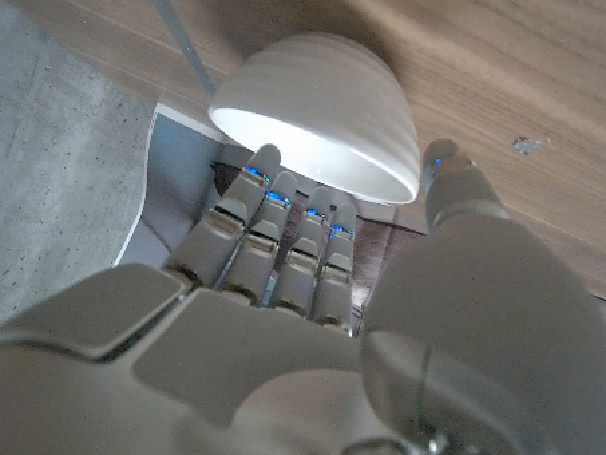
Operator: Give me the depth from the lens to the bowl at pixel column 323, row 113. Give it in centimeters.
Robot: 13.2
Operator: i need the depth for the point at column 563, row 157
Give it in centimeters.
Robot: 19.1
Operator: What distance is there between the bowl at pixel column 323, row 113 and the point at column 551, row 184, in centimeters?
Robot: 23.1
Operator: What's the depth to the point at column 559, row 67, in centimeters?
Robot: 12.6
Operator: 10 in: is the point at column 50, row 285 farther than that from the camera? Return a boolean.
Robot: True
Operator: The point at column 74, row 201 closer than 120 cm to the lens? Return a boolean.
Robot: True
